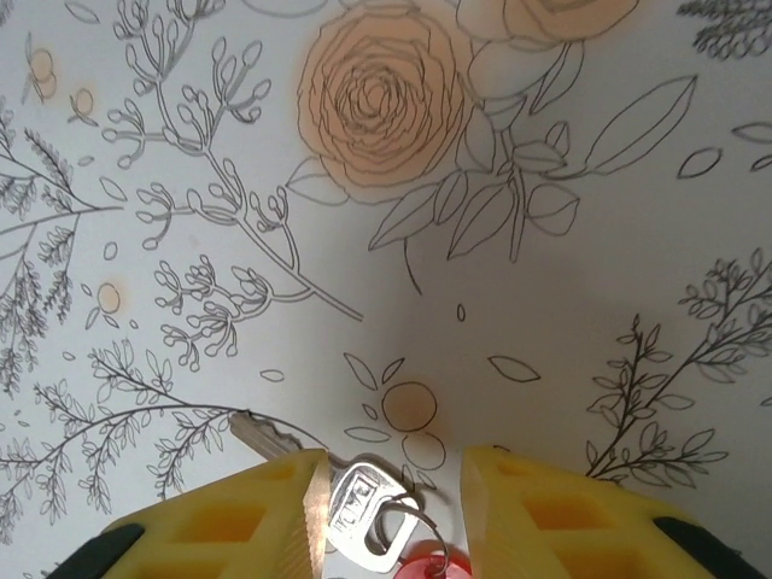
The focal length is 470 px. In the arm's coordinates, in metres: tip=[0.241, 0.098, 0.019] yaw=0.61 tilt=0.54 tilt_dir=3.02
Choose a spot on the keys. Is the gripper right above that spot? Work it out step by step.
Keys: at (360, 513)
Spot straight below the gripper: (413, 449)
Gap right in the picture ≈ -0.013 m
Gap up in the picture ≈ -0.017 m
Picture right, in the arm's axes = (cos(yaw), sin(yaw)) = (cos(0.61), sin(0.61)) = (0.820, 0.573)
Picture up, in the arm's axes = (-sin(yaw), cos(yaw)) = (-0.573, 0.820)
Move = gap right × picture right + gap up × picture up = -0.013 × (0.820, 0.573) + (-0.017) × (-0.573, 0.820) = (-0.001, -0.021) m
New position = tip + move = (0.241, 0.098) + (-0.001, -0.021) = (0.240, 0.077) m
Distance to move = √((-0.001)² + (-0.021)²) = 0.021 m
Lined up (within 0.02 m)? 0.021 ≥ 0.02, so no
